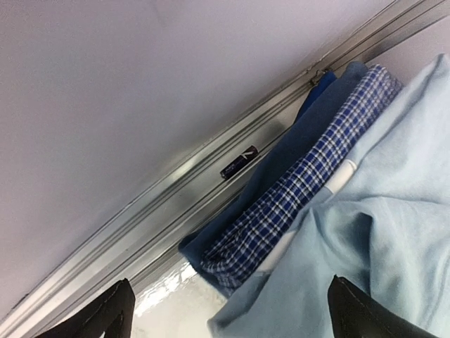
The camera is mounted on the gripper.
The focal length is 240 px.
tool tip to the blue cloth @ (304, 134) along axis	80 mm
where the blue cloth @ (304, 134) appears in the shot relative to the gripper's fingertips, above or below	Above
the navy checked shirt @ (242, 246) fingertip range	27 mm
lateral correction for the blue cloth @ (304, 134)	Right
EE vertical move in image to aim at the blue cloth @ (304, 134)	Up
